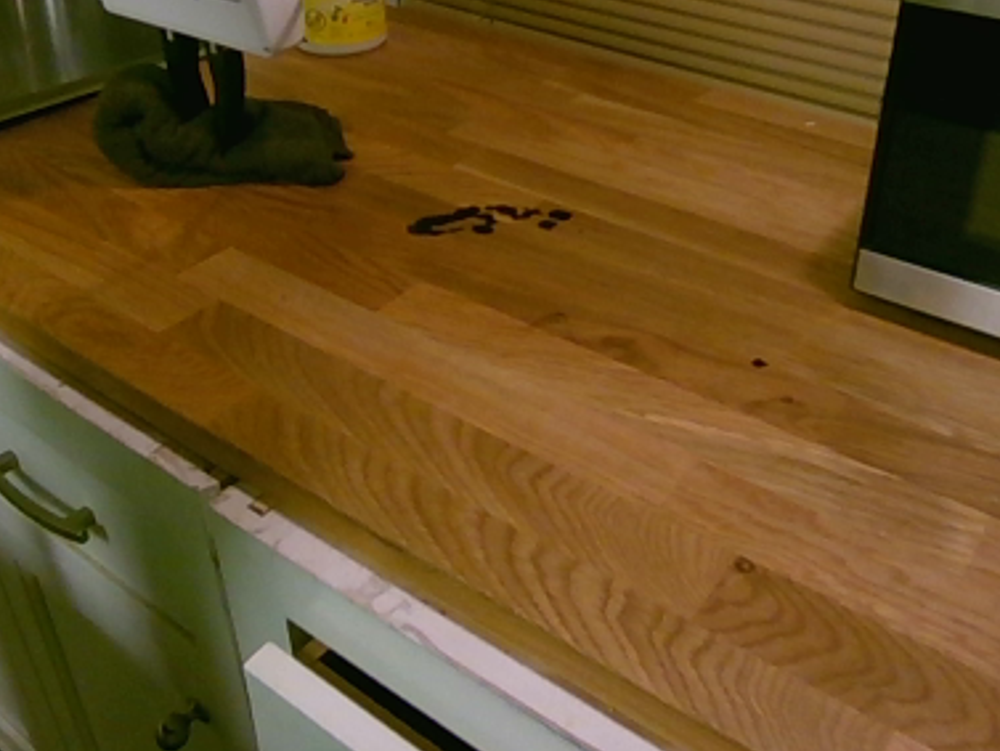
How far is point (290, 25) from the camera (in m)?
0.77
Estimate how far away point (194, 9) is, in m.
0.79
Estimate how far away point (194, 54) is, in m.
0.85
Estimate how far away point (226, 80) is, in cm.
81.9
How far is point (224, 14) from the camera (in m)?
0.78
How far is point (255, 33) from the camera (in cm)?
76.4
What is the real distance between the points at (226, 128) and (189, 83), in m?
0.05
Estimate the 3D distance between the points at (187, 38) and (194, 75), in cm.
3.2
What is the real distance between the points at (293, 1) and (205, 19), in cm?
7.8
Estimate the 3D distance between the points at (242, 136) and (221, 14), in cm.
11.6
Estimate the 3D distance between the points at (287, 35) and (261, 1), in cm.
3.3
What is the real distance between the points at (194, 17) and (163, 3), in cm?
3.6
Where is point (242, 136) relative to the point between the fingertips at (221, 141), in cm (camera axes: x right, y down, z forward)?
2.2, -0.3, -1.6
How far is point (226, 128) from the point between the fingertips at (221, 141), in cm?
3.4
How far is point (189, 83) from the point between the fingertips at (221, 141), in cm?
5.4
